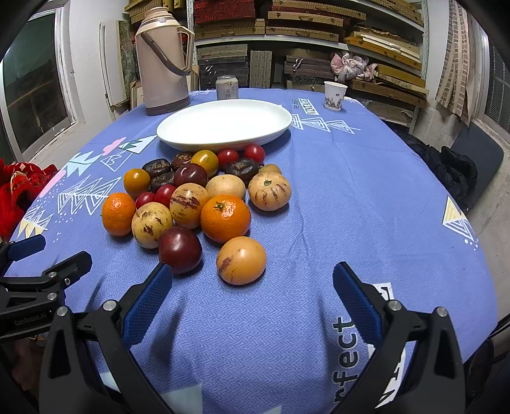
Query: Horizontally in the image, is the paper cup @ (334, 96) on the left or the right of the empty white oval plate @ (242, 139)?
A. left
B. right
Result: B.
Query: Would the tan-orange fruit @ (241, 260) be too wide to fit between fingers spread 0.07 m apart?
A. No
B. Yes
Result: A.
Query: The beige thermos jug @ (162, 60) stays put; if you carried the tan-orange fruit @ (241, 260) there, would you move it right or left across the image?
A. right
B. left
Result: B.
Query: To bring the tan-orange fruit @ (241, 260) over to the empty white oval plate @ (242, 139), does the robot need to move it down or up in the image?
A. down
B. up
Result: B.
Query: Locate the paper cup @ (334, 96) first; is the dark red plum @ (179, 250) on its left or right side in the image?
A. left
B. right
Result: A.
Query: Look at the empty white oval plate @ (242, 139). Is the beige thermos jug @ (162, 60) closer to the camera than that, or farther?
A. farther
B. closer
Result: A.
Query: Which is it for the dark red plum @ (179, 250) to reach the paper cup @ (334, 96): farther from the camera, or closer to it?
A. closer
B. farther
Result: B.
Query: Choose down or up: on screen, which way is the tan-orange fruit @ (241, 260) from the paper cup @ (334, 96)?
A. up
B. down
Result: B.
